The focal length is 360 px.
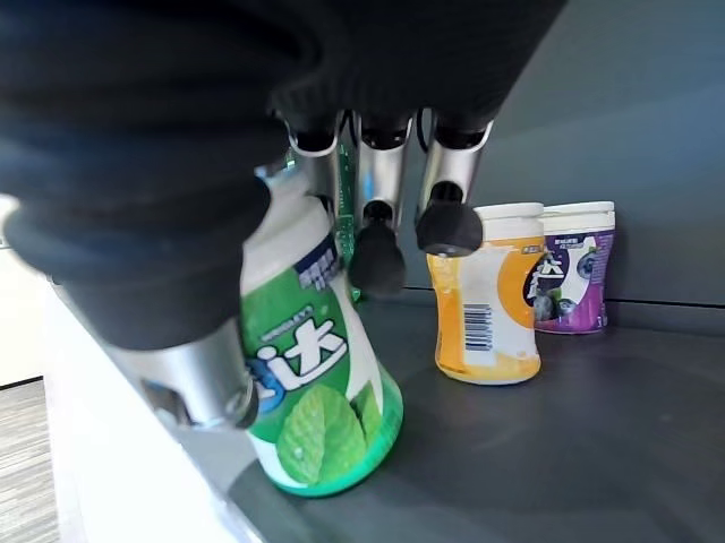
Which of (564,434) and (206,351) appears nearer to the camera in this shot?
(206,351)

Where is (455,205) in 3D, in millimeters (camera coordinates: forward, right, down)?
(114, 35, -27)

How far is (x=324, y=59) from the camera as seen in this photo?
0.201 ft

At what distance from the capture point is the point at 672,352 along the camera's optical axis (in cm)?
20.6

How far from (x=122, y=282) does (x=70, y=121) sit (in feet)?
0.076

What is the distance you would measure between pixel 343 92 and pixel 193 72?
3.3 cm

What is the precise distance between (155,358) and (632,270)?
31.2cm

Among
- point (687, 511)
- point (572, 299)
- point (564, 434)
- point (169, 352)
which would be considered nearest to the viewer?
point (169, 352)

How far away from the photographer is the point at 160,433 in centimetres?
17.7

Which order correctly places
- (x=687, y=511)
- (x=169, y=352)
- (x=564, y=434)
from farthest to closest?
(x=564, y=434) → (x=687, y=511) → (x=169, y=352)

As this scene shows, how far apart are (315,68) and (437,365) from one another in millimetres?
194

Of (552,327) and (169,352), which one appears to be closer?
(169,352)

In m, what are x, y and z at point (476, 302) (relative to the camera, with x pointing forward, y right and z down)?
(0.190, 0.070, 0.007)

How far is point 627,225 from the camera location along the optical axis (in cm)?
25.8

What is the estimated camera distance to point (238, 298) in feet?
0.246

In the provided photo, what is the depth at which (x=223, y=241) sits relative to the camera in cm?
6.2

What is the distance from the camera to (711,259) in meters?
0.228

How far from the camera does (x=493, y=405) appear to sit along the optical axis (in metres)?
0.170

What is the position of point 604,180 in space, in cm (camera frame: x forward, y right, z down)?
(26.5, 19.1, -8.1)

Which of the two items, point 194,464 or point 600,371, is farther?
point 600,371

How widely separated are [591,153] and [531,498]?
0.862 ft

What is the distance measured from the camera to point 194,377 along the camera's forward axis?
0.240 ft

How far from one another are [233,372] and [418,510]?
74 mm
